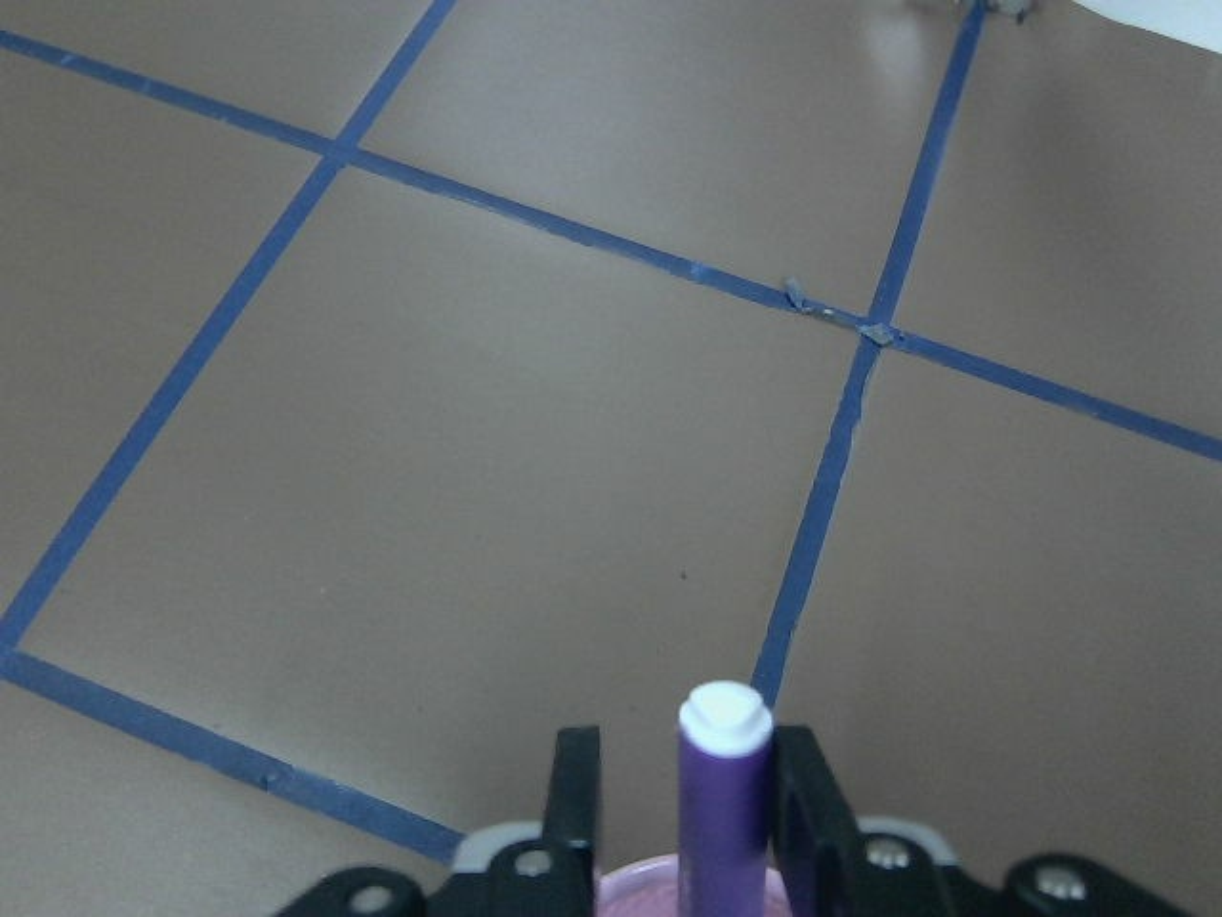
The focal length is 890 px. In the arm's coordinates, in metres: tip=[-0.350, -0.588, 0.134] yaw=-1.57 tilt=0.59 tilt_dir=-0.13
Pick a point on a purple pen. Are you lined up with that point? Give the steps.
Purple pen: at (724, 814)
Spot straight below the gripper: (684, 779)
Offset right in the image: about 0.005 m
Offset up in the image: about -0.007 m
Image right, in the arm's axes = (cos(yaw), sin(yaw)) = (cos(-1.57), sin(-1.57)) = (0.001, -1.000)
Image up, in the arm's axes = (-sin(yaw), cos(yaw)) = (1.000, 0.001)
Move = offset right * image right + offset up * image up = 0.005 * (0.001, -1.000) + (-0.007) * (1.000, 0.001) = (-0.007, -0.005) m
New position = tip + move = (-0.350, -0.588) + (-0.007, -0.005) = (-0.357, -0.593) m
Distance to move = sqrt((-0.007)^2 + (-0.005)^2) = 0.009 m
Lined up (within 0.02 m)? 0.009 < 0.02, so yes
